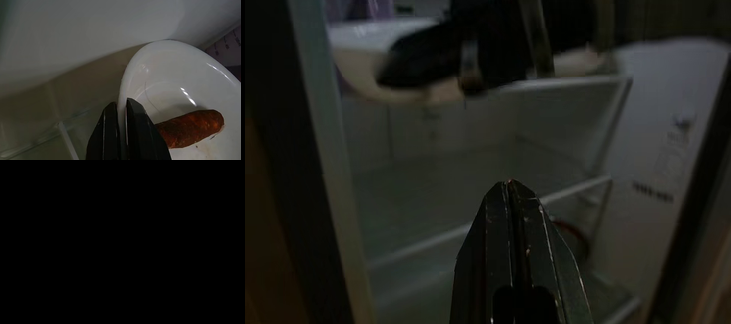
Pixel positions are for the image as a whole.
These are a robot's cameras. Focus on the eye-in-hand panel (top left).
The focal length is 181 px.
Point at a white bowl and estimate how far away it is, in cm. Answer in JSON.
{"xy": [177, 85], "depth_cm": 18.5}
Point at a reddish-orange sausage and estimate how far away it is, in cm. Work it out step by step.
Position in the image: (188, 127)
Endpoints: (186, 113), (196, 142)
Size in pixels = sqrt((196 - 186)^2 + (142 - 113)^2) = 31 px
Actual size ≈ 2.5 cm
Distance = focal length * actual size / size in pixels = 181 * 2.5 / 31 = 14.6 cm
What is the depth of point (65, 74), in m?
0.113
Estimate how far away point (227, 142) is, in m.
0.176
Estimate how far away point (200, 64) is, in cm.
18.1
